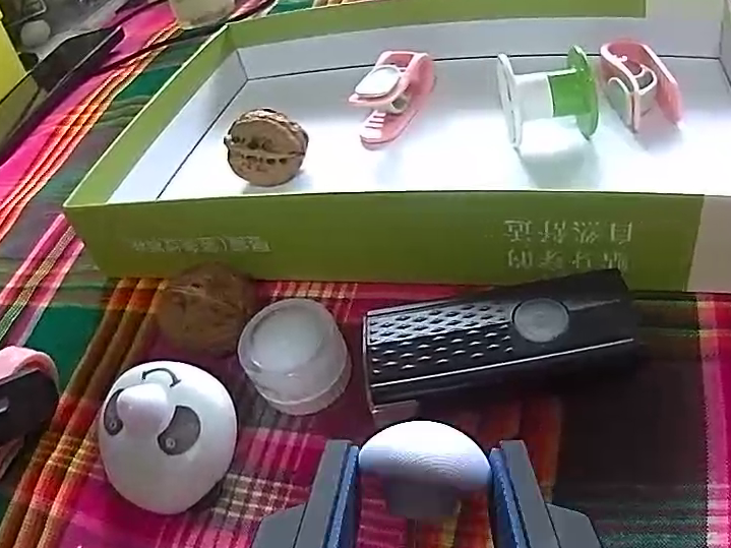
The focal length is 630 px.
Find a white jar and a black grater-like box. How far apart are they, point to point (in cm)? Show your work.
White jar: pixel (296, 355), depth ≈ 15.7 cm
Black grater-like box: pixel (499, 340), depth ≈ 14.3 cm
Offset in the image plane ≈ 5.0 cm
Depth offset = 15.7 − 14.3 = 1.4 cm
Total distance = √(offset in the image plane² + depth offset²) = √(5.0² + 1.4²) = 5.2 cm
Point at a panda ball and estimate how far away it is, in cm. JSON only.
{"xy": [169, 436], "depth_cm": 14.6}
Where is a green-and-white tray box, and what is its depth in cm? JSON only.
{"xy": [453, 233], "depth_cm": 16.8}
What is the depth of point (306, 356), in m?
0.16
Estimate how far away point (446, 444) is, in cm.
11.5
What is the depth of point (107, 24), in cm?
50.2
